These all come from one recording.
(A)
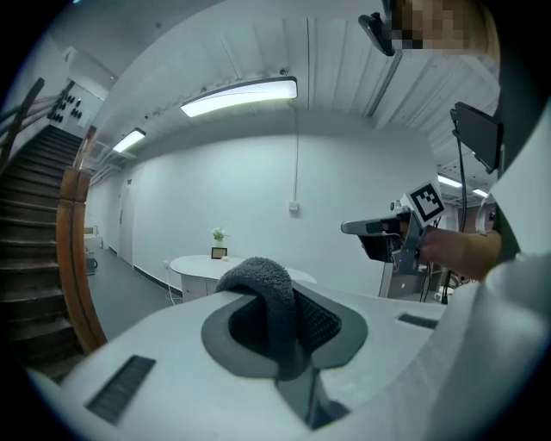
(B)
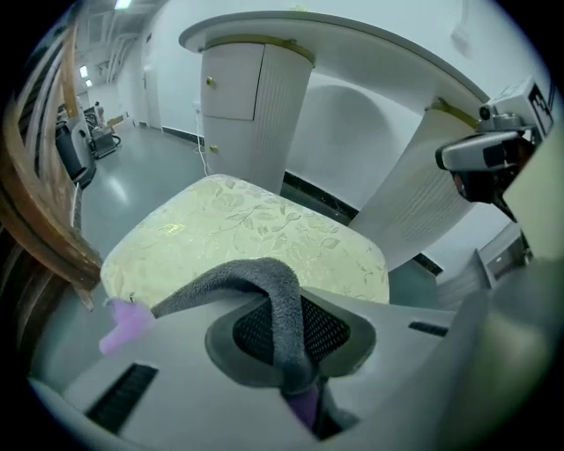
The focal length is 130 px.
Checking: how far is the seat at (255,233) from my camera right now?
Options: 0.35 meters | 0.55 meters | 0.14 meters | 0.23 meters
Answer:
0.14 meters
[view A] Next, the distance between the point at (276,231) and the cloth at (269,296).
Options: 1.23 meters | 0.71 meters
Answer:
1.23 meters
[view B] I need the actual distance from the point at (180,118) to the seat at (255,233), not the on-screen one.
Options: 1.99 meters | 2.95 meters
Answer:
1.99 meters
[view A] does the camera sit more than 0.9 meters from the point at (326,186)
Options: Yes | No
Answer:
Yes
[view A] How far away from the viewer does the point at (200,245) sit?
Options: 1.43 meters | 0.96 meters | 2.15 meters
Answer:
1.43 meters
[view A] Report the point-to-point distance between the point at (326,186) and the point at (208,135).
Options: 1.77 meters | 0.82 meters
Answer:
1.77 meters
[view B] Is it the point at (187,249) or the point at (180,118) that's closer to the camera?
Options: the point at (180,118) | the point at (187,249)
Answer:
the point at (187,249)
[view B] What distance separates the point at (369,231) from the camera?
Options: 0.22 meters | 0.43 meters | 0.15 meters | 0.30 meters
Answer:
0.43 meters
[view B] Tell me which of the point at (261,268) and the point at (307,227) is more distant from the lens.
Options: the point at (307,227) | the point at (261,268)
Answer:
the point at (307,227)
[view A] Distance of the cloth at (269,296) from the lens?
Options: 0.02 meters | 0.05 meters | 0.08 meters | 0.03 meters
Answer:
0.08 meters
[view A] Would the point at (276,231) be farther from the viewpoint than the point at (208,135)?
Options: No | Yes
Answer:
No
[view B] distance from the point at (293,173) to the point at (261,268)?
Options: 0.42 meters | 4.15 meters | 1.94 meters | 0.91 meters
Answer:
0.91 meters
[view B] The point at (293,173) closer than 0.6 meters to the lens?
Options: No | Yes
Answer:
No
